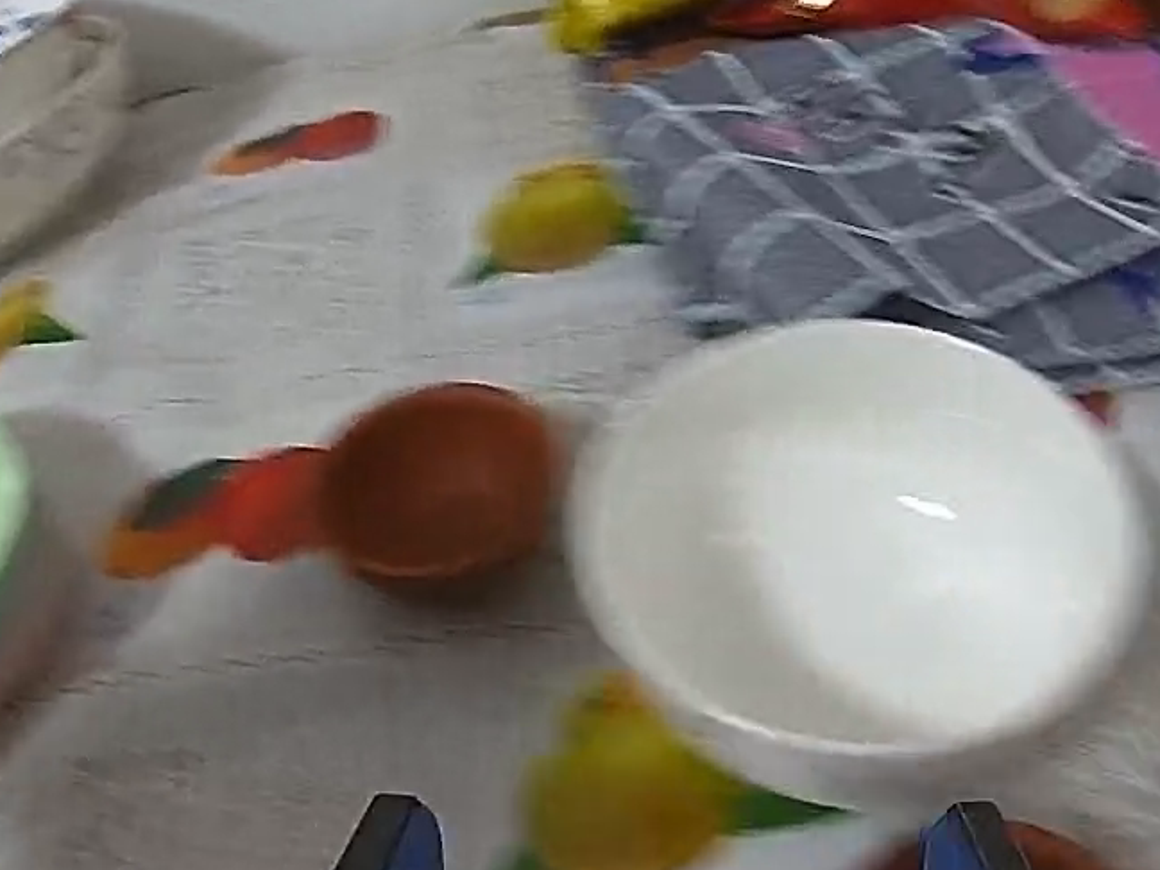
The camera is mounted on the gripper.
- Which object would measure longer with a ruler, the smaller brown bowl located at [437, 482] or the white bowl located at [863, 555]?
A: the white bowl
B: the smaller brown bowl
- A: the white bowl
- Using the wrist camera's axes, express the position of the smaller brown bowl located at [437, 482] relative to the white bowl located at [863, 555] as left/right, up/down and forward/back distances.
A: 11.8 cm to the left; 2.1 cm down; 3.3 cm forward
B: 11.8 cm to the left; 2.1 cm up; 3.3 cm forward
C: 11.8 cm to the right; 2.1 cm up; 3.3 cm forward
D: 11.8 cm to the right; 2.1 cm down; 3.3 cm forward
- B: 11.8 cm to the left; 2.1 cm up; 3.3 cm forward
